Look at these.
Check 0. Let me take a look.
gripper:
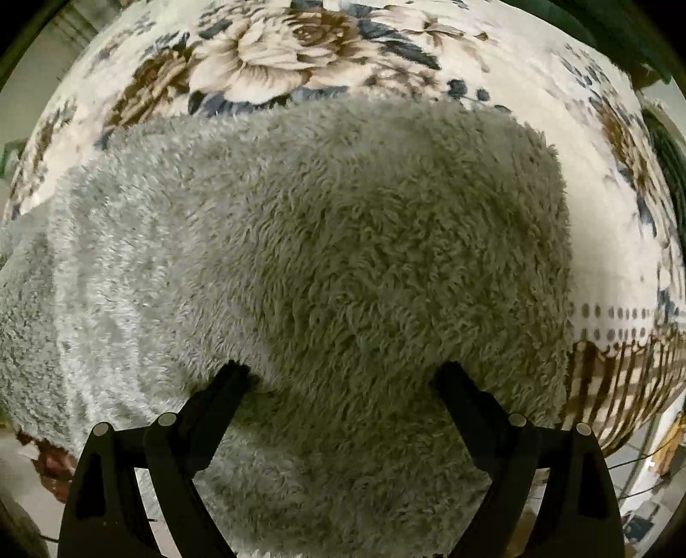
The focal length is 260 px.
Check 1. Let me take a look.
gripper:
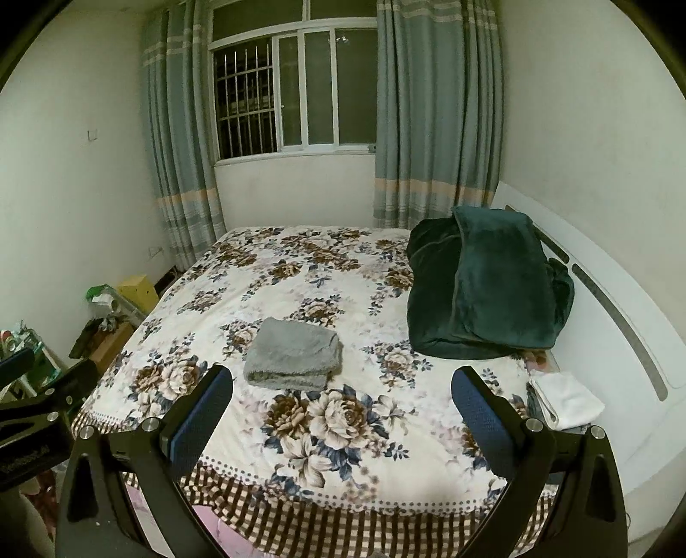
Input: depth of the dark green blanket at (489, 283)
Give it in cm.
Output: about 76.4 cm
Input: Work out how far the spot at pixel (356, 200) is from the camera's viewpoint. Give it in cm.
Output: about 173.5 cm
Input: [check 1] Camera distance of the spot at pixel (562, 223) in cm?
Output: about 79.7 cm
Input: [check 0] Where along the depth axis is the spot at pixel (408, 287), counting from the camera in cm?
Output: about 10.4 cm
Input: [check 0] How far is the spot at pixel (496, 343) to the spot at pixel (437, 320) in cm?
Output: about 3.1 cm
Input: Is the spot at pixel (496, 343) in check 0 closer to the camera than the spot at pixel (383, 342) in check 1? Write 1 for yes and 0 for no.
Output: 1
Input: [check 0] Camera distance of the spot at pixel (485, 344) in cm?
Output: about 10.1 cm
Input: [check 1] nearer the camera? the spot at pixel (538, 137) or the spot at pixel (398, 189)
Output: the spot at pixel (538, 137)
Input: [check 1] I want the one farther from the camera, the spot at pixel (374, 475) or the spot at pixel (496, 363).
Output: the spot at pixel (496, 363)
